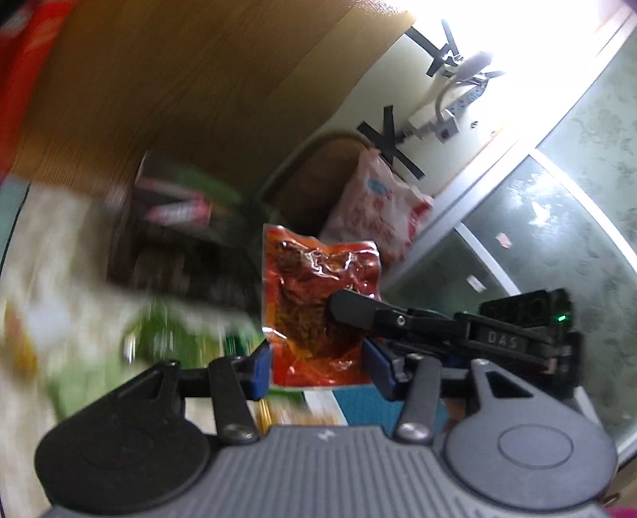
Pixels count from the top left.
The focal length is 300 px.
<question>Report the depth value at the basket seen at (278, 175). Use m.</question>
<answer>0.422</answer>
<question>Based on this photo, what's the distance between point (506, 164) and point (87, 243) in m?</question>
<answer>0.756</answer>
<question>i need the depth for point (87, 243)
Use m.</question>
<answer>0.213</answer>
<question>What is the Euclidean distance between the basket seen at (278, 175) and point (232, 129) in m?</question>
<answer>0.111</answer>
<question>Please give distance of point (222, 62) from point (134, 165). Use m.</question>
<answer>0.158</answer>
